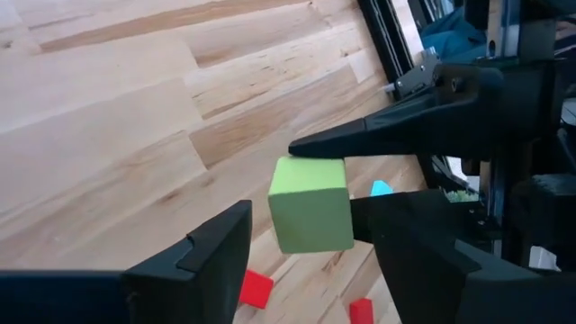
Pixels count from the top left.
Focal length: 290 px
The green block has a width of 1.2 inches.
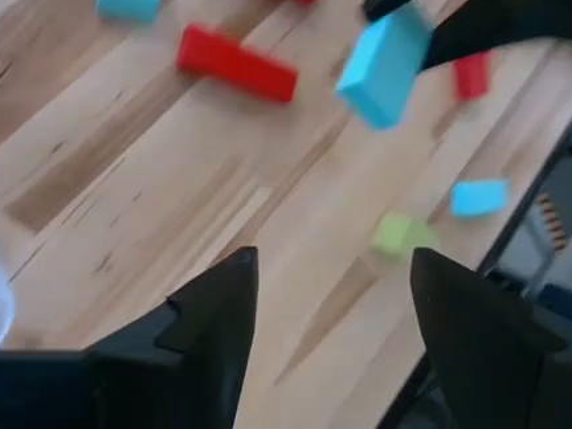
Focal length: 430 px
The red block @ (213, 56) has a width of 0.9 inches.
